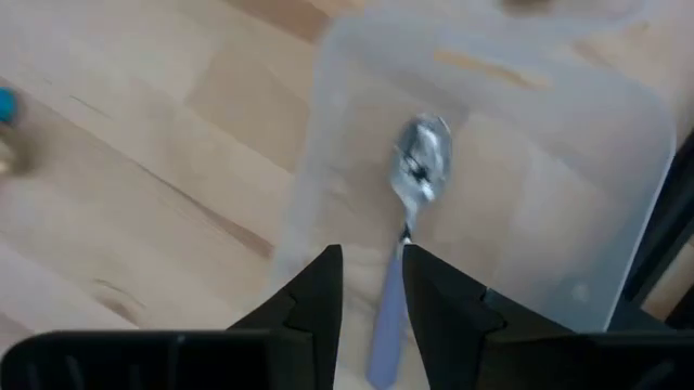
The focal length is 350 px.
Input: Quick one: depth of the spot at pixel 136,103 (meters)? Round it.
Output: Around 0.22 meters.
Input: What's the depth of the spot at pixel 332,161 in this frame (meters)? Round it.
Output: Around 0.22 meters.
Input: How distant is the spot at pixel 394,362 from the spot at pixel 136,103 (meters)? Round it.
Output: About 0.23 meters, straight-line.
Input: Tell me if the spot at pixel 462,75 is nearer to the camera than 0.11 meters. Answer yes or no.
Output: No.
Input: please estimate depth for the spot at pixel 450,251
Answer in meters. Round it.
Output: I'd estimate 0.22 meters.
Input: I want to know how far the spot at pixel 492,193 is from the camera. Answer in meters. Round it.
Output: 0.21 meters.
Input: the depth at the spot at pixel 473,207 (meters)? Round it.
Output: The spot at pixel 473,207 sits about 0.21 meters away.
